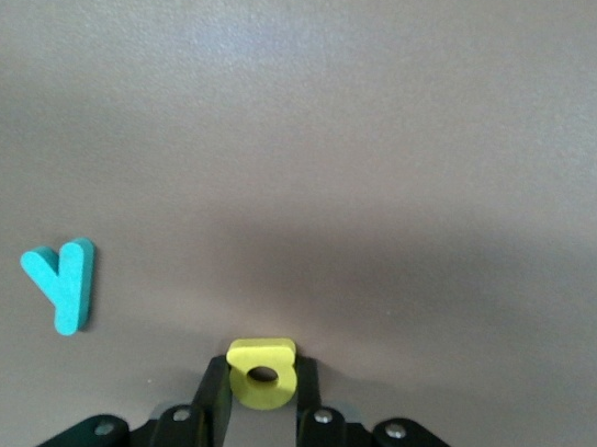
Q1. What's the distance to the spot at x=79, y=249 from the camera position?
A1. 14.4 cm

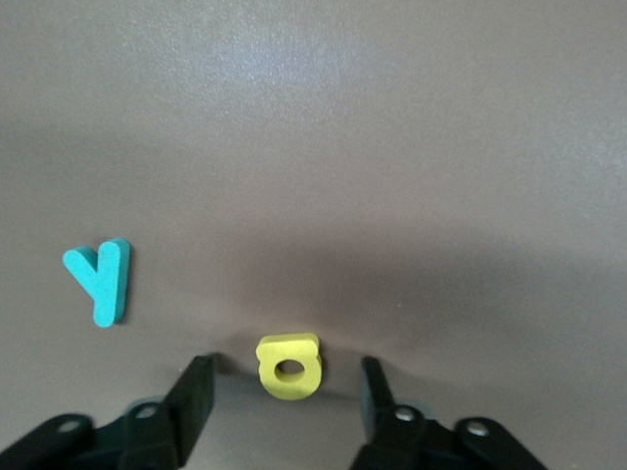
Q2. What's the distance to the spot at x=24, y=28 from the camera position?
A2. 14.2 cm

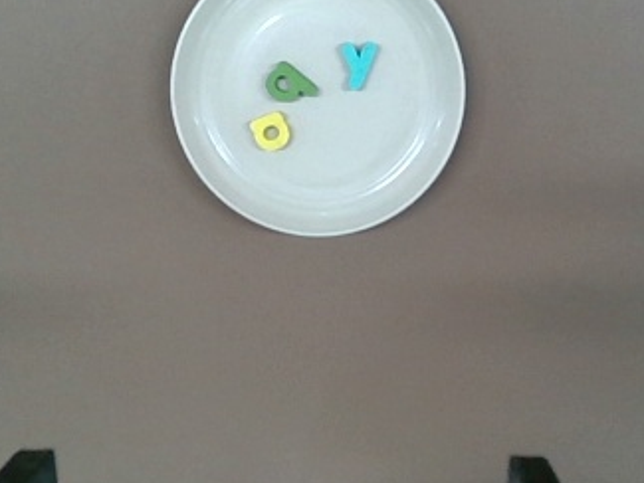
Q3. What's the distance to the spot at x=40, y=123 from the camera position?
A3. 54.7 cm

